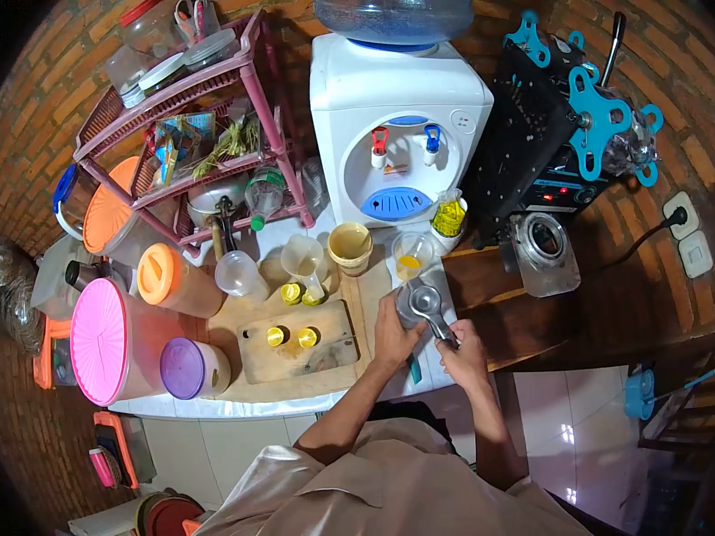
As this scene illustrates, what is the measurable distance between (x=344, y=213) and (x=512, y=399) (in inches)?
53.05

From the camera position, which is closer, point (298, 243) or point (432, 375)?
point (432, 375)

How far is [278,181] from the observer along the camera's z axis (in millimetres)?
617

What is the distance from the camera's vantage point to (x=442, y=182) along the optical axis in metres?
0.585

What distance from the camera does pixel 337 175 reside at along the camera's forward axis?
0.505 m

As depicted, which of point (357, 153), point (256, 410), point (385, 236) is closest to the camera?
point (357, 153)

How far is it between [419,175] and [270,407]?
654 mm

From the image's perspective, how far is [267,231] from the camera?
0.735 meters

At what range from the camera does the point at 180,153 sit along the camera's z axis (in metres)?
0.483

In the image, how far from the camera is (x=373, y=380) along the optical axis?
449 mm

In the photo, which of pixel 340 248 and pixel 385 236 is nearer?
pixel 340 248

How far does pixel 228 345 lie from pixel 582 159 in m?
0.824

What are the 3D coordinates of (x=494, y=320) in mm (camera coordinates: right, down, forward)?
(341, 131, 614)

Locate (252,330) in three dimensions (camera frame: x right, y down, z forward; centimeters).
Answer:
(-25.9, 15.2, 62.9)

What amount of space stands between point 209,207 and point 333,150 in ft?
1.253

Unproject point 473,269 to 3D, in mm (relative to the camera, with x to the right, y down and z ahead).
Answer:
(295, 4, 659)

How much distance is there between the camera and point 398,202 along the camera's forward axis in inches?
25.22

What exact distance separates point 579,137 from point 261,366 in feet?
2.549

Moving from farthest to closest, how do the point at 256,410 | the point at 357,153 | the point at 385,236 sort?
1. the point at 385,236
2. the point at 256,410
3. the point at 357,153

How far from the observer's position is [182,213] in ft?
2.219

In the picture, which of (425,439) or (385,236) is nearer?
(425,439)

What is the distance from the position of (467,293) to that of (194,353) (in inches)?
25.86

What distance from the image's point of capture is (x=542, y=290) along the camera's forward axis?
1.595 ft
